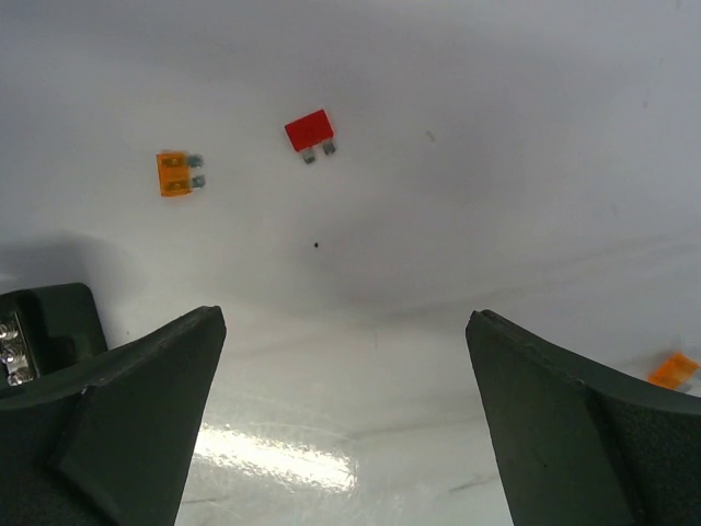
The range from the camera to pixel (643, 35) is 19 cm.
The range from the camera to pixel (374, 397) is 20 cm.
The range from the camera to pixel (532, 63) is 19 cm.
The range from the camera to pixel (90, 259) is 19 cm.
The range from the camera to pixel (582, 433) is 7 cm.
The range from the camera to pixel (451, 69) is 19 cm.
